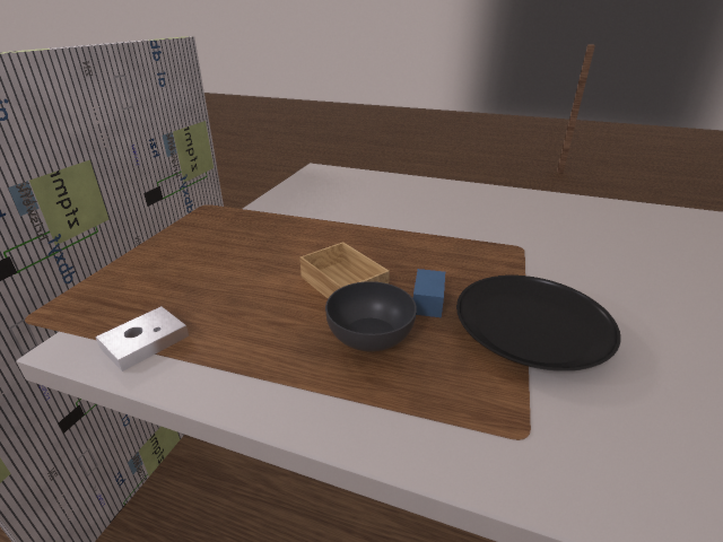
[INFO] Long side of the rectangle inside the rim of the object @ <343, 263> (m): 0.088 m
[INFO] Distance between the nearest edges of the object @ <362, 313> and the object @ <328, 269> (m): 0.005 m
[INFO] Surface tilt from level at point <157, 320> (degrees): 0°
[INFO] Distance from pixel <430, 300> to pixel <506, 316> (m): 0.086 m
